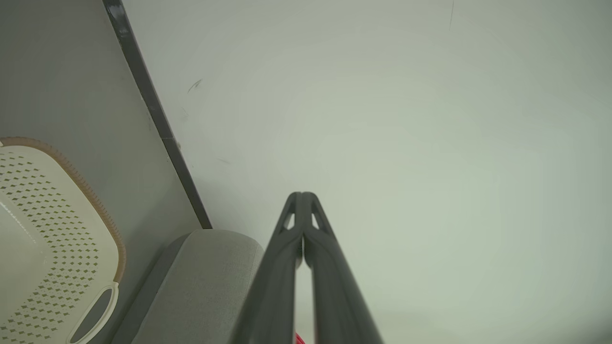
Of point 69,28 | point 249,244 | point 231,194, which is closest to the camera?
point 69,28

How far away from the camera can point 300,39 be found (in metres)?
0.64

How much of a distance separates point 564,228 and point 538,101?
0.65 meters

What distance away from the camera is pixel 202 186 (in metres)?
0.91

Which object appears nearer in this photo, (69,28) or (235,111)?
(69,28)

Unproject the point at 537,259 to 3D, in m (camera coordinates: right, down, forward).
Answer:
(1.079, 0.430, 1.038)

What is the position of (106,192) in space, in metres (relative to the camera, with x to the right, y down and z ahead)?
(-0.517, 0.066, 0.590)

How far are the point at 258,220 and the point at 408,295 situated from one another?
0.90 metres

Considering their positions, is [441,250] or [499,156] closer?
[499,156]

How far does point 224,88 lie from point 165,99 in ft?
0.66

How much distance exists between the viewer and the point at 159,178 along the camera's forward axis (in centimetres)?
80.2

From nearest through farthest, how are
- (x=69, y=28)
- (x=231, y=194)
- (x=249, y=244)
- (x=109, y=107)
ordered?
1. (x=69, y=28)
2. (x=109, y=107)
3. (x=249, y=244)
4. (x=231, y=194)

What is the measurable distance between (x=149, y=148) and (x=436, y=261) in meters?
1.26

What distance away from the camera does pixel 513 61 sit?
24.51 inches

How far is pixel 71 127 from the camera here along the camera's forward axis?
0.50 m

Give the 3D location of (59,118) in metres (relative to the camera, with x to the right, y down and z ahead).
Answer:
(-0.525, -0.104, 0.470)

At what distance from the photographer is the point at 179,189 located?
916mm

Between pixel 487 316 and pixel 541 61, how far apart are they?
4.630 feet

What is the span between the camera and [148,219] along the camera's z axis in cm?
74.2

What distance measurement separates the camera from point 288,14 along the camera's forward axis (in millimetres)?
606

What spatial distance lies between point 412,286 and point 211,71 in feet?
4.29

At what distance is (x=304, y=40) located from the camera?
0.64 metres

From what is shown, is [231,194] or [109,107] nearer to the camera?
[109,107]
